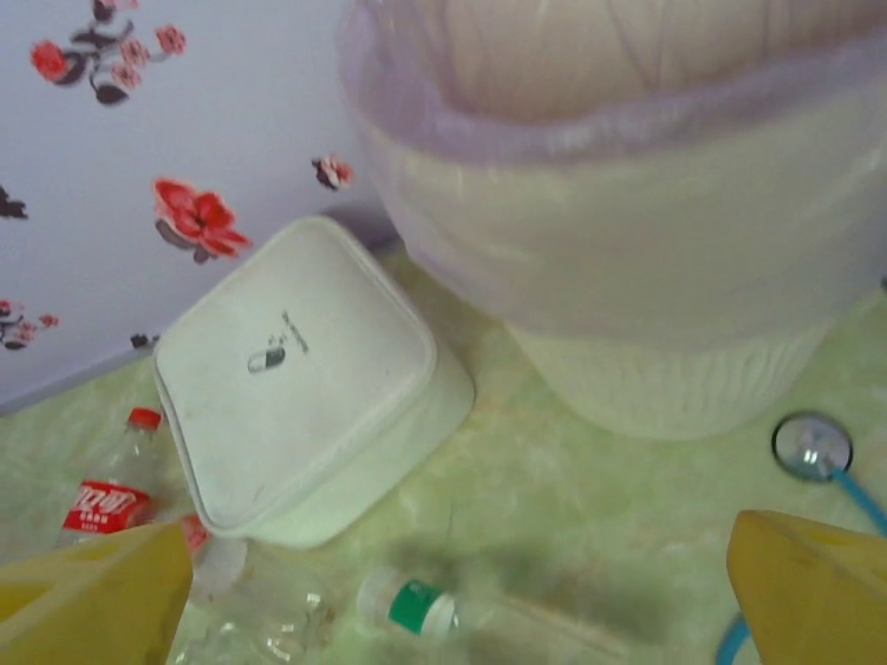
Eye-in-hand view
Stitching this image onto the left end of a panorama, would the stethoscope sit nearer the stitch line than the far edge?
A) no B) yes
B)
If a robot sorting these two by position mixed up its rule and ordered them left-to-right instead of right-to-left, which comes first, the green-capped bottle near (416, 606) or the stethoscope?
A) the green-capped bottle B) the stethoscope
A)
To drag the bin near (624, 277) toward the centre of the photo, which way should it be pulled, right or left?
A) left B) right
A)
Someone directly behind the camera, looking where it looks, wants to face the box near (298, 388). Should they turn right or left?
A) right B) left
B)
